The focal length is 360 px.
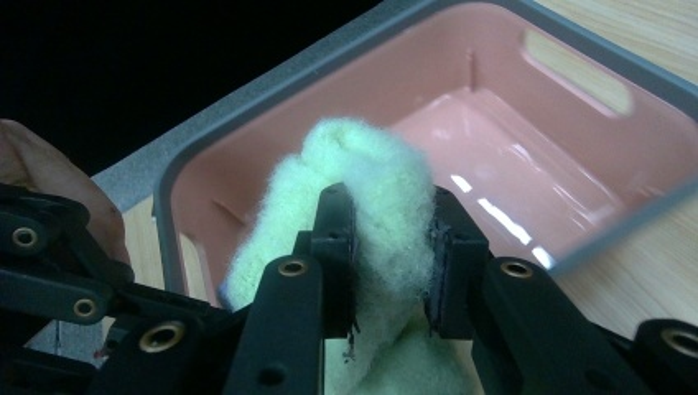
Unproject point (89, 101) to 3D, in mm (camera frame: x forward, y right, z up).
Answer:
(1013, -738, 274)

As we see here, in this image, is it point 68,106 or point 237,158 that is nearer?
point 237,158

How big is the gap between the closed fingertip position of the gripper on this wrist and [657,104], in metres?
0.162

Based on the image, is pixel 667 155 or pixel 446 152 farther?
pixel 446 152

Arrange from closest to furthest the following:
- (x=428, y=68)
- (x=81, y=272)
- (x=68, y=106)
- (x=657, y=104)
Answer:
(x=81, y=272)
(x=657, y=104)
(x=428, y=68)
(x=68, y=106)

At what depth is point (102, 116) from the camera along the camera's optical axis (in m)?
1.056

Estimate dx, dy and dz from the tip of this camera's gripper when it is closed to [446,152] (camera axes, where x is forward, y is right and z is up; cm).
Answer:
(17.0, 6.9, 4.2)

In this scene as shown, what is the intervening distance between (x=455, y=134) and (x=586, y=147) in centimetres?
9.2

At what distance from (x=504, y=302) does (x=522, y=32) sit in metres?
0.226

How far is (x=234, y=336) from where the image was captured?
65 mm

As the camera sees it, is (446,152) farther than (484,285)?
Yes

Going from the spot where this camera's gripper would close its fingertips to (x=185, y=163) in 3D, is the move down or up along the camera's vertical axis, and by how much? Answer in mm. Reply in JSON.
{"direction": "up", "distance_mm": 30}

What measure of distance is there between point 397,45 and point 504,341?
0.241 metres

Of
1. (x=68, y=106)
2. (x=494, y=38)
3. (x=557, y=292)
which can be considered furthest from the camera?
(x=68, y=106)

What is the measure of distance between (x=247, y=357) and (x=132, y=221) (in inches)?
14.48

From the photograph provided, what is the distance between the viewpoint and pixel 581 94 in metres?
0.214

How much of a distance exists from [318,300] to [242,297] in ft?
0.134

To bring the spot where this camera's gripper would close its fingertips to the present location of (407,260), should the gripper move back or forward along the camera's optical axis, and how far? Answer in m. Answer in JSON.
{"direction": "back", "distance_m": 0.026}

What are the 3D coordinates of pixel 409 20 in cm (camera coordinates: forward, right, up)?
(25.2, 4.3, 12.5)

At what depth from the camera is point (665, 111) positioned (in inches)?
6.68

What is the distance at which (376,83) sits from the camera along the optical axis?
27.4 cm

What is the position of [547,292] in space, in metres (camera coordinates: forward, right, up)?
(0.064, 0.036, -0.017)

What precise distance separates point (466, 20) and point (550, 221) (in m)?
0.153

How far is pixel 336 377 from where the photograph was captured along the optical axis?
8.7cm

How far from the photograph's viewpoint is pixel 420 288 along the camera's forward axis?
0.085 m

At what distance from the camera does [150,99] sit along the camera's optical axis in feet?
3.523

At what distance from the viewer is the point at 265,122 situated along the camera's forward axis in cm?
26.0
